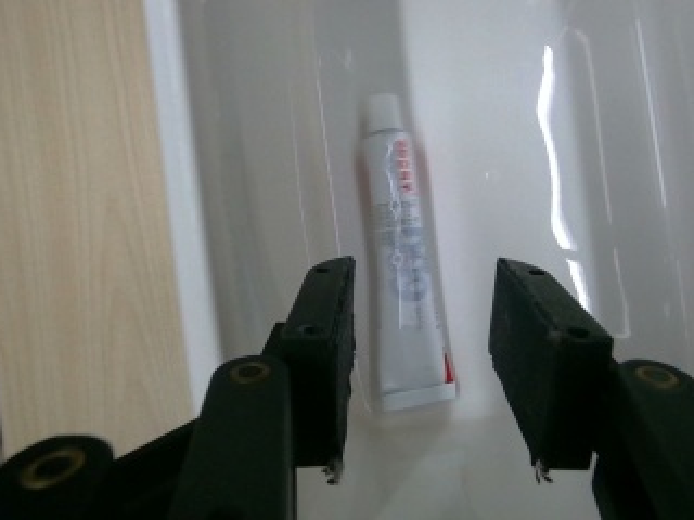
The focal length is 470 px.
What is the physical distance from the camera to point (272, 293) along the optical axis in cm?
22.8

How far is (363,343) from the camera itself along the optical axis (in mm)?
221

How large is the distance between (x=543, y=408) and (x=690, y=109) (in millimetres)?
206

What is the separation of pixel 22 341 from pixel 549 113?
0.278m

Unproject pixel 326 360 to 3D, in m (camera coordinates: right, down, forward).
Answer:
(-0.003, 0.016, 0.073)

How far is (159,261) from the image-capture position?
0.234 m

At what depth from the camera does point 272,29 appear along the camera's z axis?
0.229 metres

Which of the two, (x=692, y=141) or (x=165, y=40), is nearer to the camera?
(x=692, y=141)

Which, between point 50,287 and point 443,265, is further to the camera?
point 50,287

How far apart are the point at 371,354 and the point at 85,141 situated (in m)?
0.174

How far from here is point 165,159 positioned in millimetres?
234

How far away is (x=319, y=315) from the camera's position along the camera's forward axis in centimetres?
8.0

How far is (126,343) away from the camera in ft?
0.773

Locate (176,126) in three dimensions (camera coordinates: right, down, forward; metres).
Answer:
(-0.082, -0.065, 0.234)

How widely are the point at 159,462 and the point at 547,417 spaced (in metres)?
0.057

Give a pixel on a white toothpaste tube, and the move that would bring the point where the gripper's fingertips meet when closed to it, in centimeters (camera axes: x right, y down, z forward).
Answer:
(406, 269), offset (1.1, -0.2, 9.7)

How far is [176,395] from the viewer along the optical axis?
233mm
